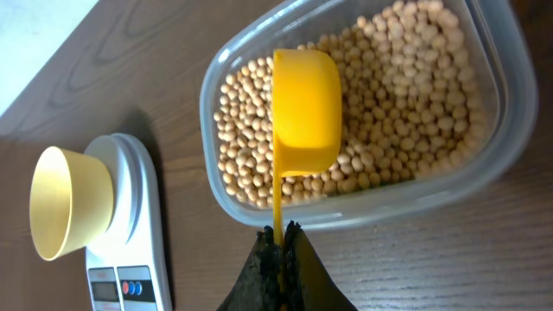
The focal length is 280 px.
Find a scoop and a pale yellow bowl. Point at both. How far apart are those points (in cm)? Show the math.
Scoop: pixel (306, 77), depth ≈ 12.1 cm
Pale yellow bowl: pixel (72, 189), depth ≈ 26.2 cm
Gap across the image ≈ 21.5 cm
Depth gap = 26.2 − 12.1 = 14.1 cm
Total distance = √(gap across the image² + depth gap²) = √(21.5² + 14.1²) = 25.7 cm
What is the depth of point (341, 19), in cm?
15.4
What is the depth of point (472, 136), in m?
0.127
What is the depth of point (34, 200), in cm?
32.6
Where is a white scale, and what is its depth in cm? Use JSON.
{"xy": [125, 258], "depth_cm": 31.3}
